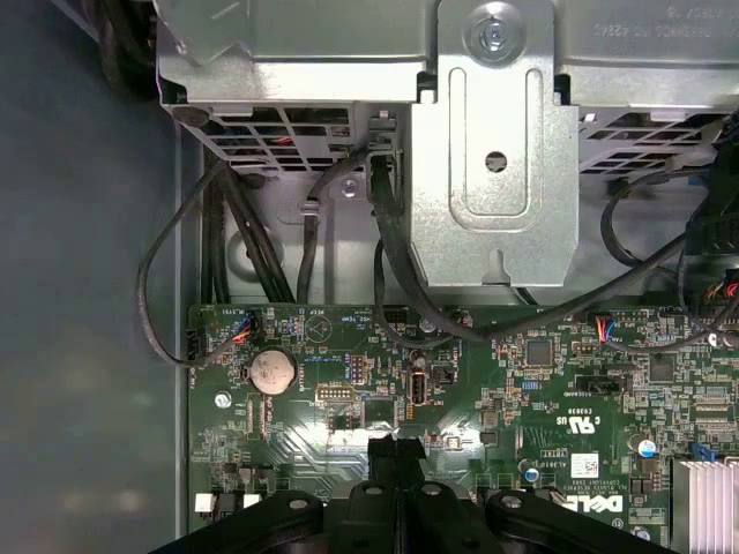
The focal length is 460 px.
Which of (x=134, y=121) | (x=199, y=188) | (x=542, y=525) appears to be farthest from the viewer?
(x=199, y=188)

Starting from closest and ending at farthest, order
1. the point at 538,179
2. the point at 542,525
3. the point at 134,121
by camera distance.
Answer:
the point at 542,525 → the point at 538,179 → the point at 134,121

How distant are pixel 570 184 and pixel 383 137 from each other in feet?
0.21

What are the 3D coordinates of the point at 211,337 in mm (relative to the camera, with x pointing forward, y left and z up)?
(214, 74, -26)

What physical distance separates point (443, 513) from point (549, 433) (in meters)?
0.14

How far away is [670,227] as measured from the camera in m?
0.23

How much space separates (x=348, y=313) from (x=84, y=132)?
0.407ft

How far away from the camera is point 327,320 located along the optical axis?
214 millimetres

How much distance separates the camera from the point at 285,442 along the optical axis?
0.21 meters

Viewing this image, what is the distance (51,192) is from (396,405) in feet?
0.52

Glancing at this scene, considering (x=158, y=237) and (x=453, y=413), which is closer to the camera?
(x=158, y=237)

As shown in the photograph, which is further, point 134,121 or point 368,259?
point 368,259

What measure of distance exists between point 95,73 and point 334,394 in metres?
0.15

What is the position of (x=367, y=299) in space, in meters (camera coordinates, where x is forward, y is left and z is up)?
(0.227, 0.001, -0.008)

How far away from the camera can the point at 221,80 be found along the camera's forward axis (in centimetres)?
13.3

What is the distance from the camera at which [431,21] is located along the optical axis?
132 millimetres

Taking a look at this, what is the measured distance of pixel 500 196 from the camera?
131mm

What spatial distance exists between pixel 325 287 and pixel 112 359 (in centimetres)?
10.2

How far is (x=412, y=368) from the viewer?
20.8 centimetres

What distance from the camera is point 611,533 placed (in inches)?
3.75

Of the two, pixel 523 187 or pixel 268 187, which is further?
pixel 268 187

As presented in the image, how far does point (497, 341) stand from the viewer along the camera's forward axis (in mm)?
215

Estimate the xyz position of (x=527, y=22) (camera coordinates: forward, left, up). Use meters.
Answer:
(0.130, -0.045, 0.075)
